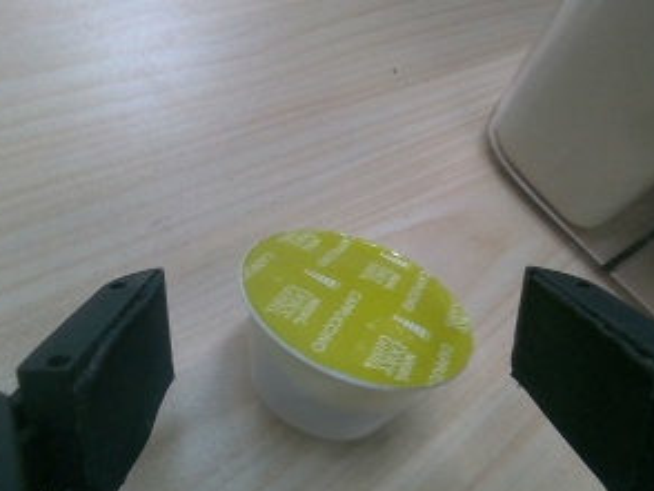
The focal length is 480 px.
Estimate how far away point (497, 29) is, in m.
0.250
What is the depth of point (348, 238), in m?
0.125
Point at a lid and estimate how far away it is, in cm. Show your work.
Pixel: (350, 305)
Edges: (243, 268), (469, 350)
Size in the image = sqrt((469 - 243)^2 + (350 - 268)^2) = 240 px
Physical size ≈ 5.1 cm
Distance from the camera = focal length * physical size / size in the image = 480 * 5.1 / 240 = 10.2 cm
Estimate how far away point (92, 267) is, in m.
0.136
